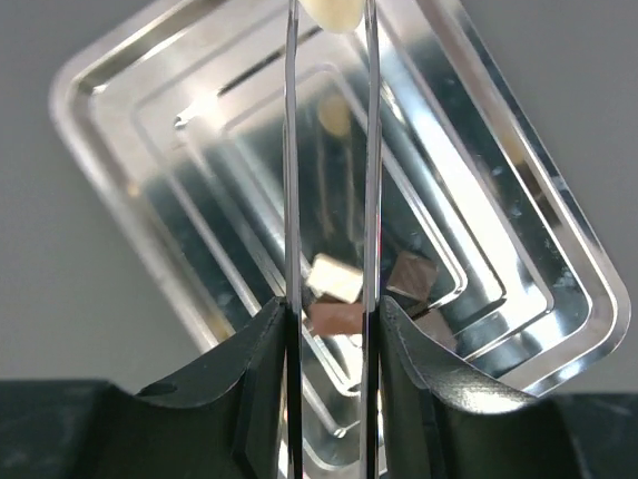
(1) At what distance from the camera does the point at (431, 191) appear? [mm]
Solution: 288 mm.
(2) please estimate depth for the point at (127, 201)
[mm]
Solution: 293 mm.
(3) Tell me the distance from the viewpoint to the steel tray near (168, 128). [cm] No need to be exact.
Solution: 29 cm.
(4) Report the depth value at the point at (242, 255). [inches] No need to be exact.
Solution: 12 in.
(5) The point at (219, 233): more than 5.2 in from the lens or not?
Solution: Yes.
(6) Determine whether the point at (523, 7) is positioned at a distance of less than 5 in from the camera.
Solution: No.
